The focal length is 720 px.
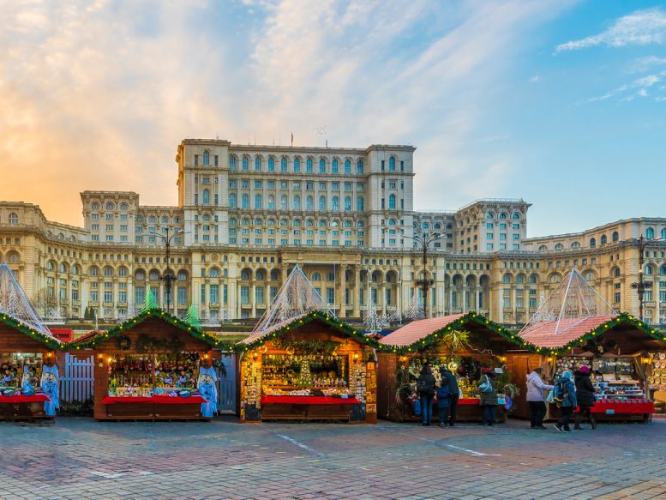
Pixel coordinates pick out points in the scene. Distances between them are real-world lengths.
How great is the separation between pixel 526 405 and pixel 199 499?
15.2 meters

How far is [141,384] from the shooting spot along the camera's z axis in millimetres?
21880

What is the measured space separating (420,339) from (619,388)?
20.8ft

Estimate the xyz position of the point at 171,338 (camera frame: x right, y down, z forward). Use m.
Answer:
(-4.96, 2.72, 21.91)

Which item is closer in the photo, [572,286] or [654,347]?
[654,347]

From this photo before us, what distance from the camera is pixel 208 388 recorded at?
2156 cm

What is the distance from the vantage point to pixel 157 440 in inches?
666

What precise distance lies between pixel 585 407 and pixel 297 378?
850 cm

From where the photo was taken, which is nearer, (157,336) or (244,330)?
(157,336)

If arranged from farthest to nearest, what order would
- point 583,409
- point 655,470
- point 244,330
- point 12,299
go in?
point 244,330, point 12,299, point 583,409, point 655,470

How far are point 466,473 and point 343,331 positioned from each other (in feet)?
30.5

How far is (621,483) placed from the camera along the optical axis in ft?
39.9

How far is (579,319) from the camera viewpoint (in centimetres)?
2522

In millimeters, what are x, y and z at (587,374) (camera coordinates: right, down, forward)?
(7080, 3463, 20213)

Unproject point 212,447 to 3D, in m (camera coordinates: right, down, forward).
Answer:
(-2.68, 4.37, 15.82)

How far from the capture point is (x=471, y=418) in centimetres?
2262

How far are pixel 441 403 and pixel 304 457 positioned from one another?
7.58 metres

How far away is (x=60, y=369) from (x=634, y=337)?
19128mm

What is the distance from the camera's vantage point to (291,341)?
2217 centimetres

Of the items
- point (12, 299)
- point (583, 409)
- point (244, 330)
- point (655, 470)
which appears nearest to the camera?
point (655, 470)

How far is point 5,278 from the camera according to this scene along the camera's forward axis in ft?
93.8

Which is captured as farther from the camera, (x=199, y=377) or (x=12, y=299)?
(x=12, y=299)

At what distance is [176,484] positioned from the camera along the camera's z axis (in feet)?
37.7
